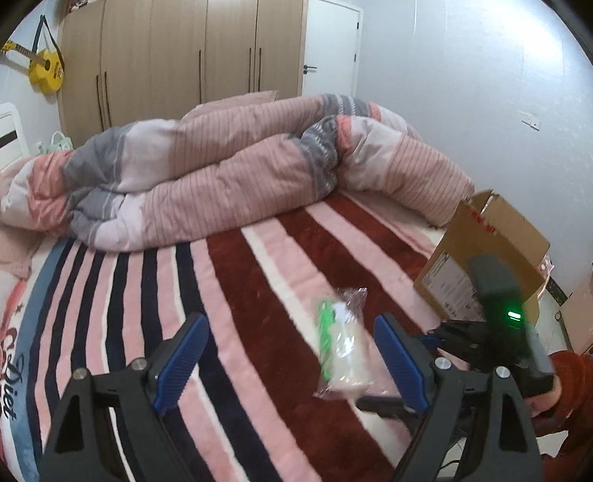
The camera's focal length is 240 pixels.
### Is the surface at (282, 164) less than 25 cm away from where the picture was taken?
No.

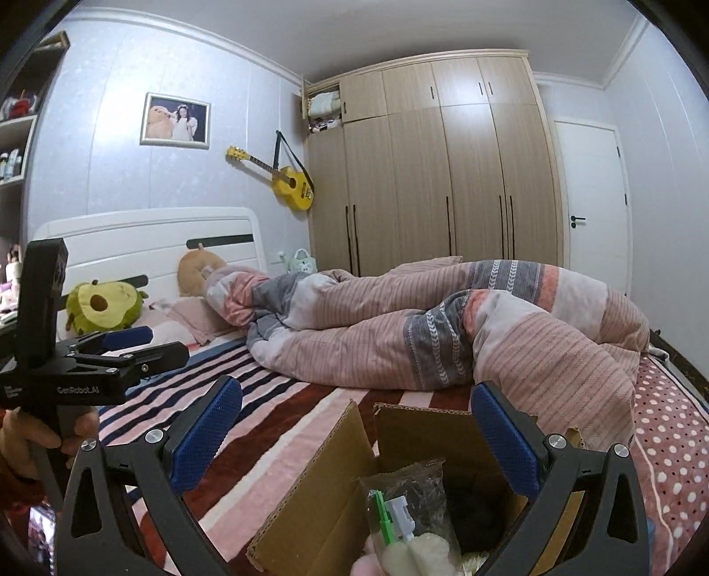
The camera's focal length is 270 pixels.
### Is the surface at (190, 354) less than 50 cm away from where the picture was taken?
No.

